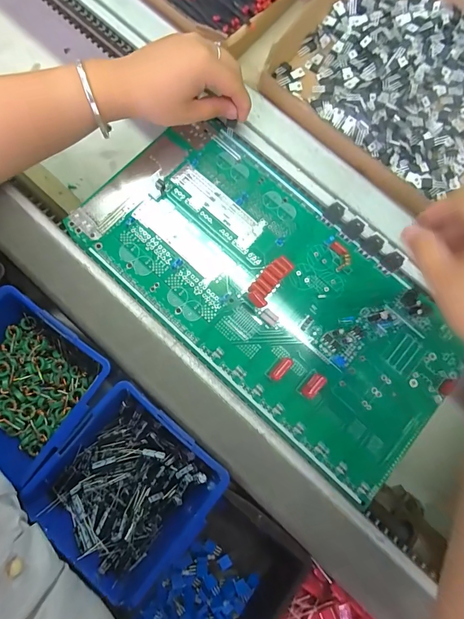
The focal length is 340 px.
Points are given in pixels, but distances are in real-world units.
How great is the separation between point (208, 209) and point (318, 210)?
4.18 inches

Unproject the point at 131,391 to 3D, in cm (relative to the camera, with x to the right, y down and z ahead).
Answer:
(-8.1, 6.5, 27.1)

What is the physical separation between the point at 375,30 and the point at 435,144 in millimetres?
138

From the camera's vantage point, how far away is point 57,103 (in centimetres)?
25.1

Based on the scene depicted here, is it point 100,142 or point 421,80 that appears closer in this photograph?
point 421,80

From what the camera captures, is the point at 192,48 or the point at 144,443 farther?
the point at 144,443

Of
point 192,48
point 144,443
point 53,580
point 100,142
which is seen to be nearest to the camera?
point 53,580

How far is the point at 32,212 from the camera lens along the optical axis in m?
0.30

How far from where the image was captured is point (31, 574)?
0.21 meters

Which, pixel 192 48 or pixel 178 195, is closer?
pixel 192 48

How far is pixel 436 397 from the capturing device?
12.26 inches

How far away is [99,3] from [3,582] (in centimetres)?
50.3

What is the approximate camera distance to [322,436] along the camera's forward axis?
29.6cm

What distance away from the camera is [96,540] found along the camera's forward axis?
276 mm

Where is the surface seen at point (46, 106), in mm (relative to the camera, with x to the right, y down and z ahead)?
(-143, -156, 249)

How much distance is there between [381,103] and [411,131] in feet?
0.13

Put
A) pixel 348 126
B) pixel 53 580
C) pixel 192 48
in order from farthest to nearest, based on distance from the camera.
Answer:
pixel 348 126, pixel 192 48, pixel 53 580

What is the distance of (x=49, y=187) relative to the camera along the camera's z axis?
418 millimetres

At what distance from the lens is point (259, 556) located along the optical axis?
0.31m

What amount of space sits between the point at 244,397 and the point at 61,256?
0.664 feet

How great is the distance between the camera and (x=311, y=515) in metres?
0.27

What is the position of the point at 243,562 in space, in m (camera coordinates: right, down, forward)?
(0.009, 0.222, 0.309)

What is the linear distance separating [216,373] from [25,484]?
0.545 feet
